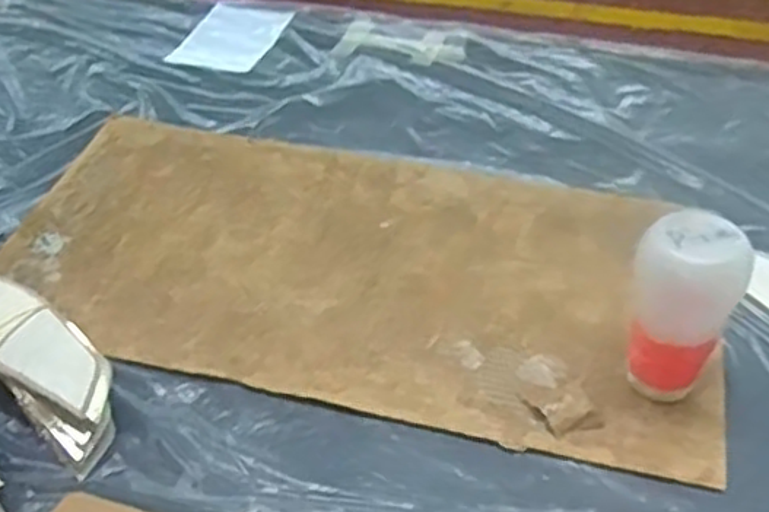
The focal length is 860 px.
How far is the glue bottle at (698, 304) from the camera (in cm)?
55.9
